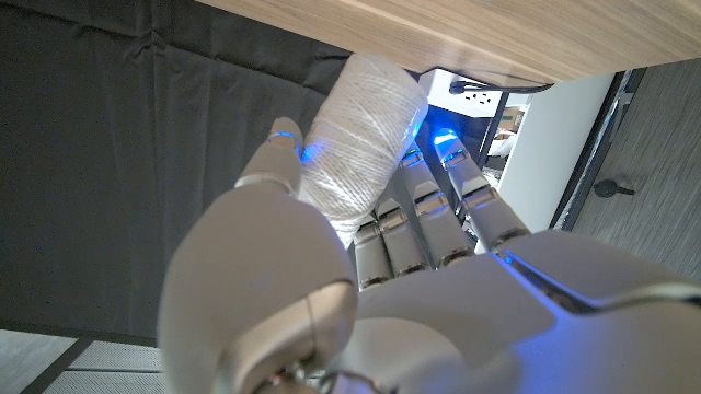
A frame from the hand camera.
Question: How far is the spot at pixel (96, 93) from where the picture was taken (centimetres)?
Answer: 50.5 cm

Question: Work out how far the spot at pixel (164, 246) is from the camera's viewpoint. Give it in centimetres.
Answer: 64.1 cm

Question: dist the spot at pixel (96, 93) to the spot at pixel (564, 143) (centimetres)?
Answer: 194.5 cm

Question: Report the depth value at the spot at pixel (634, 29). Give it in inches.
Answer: 8.5 in

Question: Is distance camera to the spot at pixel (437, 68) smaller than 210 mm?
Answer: no

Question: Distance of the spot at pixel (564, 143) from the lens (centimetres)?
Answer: 137.4 cm

